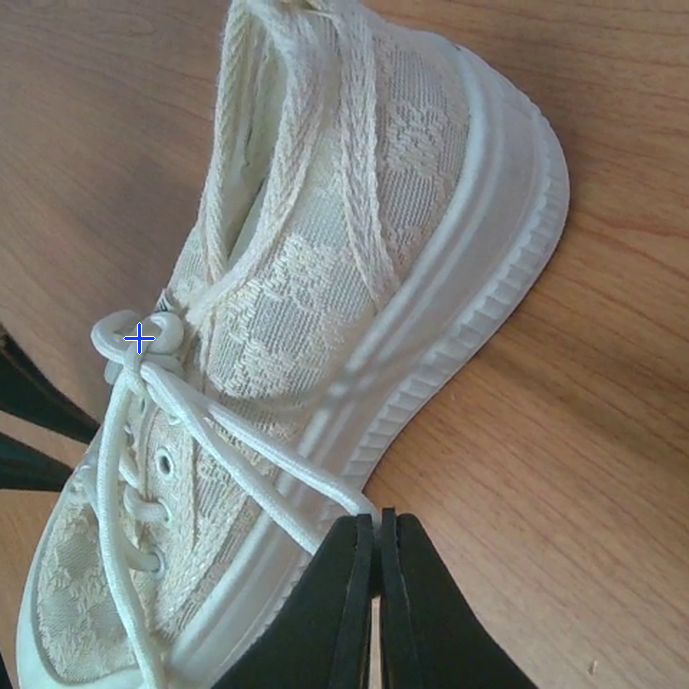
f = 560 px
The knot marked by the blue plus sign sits 7.8 centimeters from the gripper's fingertips.
